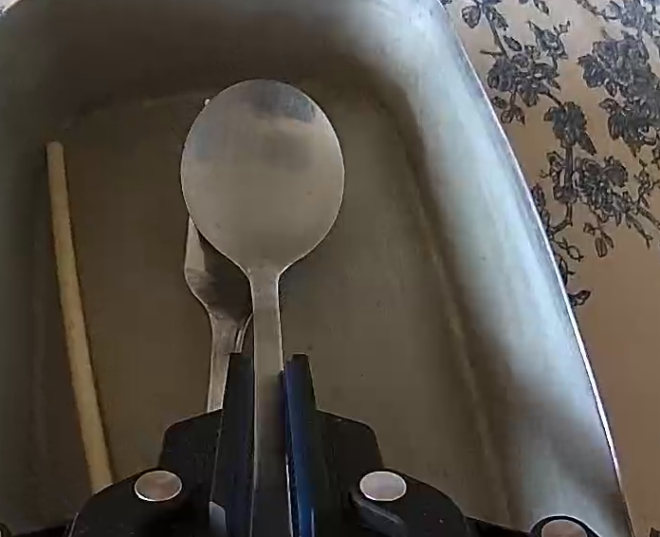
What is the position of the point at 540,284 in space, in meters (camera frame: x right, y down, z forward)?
(0.043, 0.004, 0.113)

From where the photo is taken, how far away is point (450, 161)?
6.03 inches

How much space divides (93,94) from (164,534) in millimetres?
138

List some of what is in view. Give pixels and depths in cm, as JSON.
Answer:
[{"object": "grey metal tray", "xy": [470, 190], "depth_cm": 14.3}, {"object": "cream chopstick", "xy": [73, 316], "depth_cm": 14.4}, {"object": "metal fork", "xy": [210, 304], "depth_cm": 15.1}, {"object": "metal spoon", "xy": [264, 180], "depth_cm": 14.6}]

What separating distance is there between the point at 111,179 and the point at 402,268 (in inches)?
3.56

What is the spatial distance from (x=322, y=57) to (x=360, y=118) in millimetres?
24

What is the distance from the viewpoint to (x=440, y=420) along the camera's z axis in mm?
148

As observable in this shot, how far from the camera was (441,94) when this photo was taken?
14.9 centimetres

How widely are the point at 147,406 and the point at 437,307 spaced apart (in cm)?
8.2

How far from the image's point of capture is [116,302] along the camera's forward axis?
150 millimetres

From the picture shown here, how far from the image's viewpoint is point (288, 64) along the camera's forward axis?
6.81 inches

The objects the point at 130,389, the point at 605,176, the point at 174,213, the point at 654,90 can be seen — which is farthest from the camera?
the point at 654,90

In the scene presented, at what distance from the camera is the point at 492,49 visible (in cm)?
21.2

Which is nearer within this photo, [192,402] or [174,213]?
[192,402]

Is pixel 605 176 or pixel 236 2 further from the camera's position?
pixel 605 176

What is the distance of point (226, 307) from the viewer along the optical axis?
5.87 inches

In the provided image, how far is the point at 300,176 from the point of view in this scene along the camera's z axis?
0.148m

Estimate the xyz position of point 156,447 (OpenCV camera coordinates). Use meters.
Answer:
(-0.042, 0.045, 0.136)
